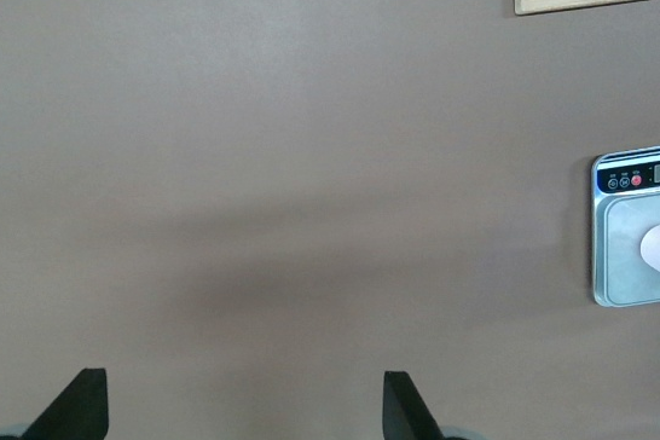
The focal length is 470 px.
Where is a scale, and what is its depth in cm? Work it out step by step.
Position in the image: (626, 178)
Edge pixels: (626, 151), (626, 305)
Size in the image = 305 - 151 = 154 px
Actual size: about 19.6 cm
Distance = focal length * actual size / size in the image = 470 * 19.6 / 154 = 59.8 cm
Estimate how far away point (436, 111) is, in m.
0.568
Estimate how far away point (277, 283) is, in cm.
60.6
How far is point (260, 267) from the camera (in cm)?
60.1
